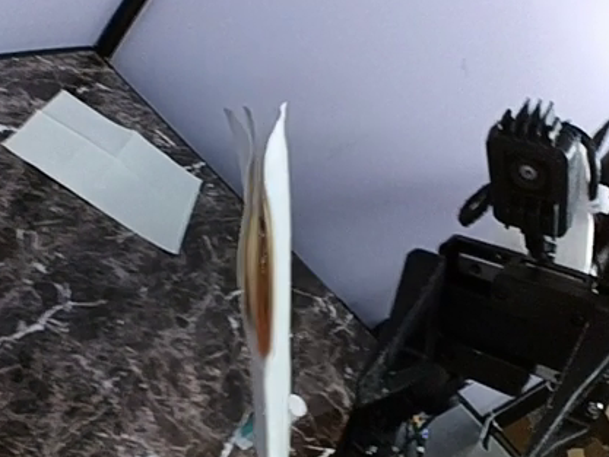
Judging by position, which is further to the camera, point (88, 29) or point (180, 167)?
point (88, 29)

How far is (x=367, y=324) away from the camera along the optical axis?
888mm

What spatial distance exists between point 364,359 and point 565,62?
54.0cm

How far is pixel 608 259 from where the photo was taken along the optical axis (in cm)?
28.3

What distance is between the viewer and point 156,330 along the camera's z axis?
0.510 metres

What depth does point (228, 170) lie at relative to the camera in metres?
0.879

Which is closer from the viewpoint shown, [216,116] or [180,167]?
[180,167]

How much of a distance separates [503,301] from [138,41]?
0.842 meters

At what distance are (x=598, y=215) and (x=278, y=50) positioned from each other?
0.639 m

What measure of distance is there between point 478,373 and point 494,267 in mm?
56

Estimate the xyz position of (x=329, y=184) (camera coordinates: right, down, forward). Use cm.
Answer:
(4.1, -7.2, 82.7)

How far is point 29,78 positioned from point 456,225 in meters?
0.686

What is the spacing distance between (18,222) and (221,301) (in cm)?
26.3

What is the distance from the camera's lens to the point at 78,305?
45.8cm

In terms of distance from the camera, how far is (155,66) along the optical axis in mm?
864

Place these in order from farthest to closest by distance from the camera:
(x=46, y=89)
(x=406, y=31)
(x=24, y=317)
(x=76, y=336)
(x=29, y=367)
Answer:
(x=406, y=31) > (x=46, y=89) > (x=76, y=336) > (x=24, y=317) > (x=29, y=367)

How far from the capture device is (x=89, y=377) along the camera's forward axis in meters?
0.417

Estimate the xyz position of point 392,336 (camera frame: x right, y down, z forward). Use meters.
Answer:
(0.041, 0.049, 0.226)

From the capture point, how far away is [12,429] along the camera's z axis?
0.330m

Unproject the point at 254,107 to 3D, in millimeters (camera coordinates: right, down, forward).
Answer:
(-82, -205, 828)

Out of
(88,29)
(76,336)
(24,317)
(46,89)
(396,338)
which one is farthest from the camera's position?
(88,29)

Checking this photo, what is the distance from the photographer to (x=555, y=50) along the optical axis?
645mm

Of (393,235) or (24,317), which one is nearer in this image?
(24,317)
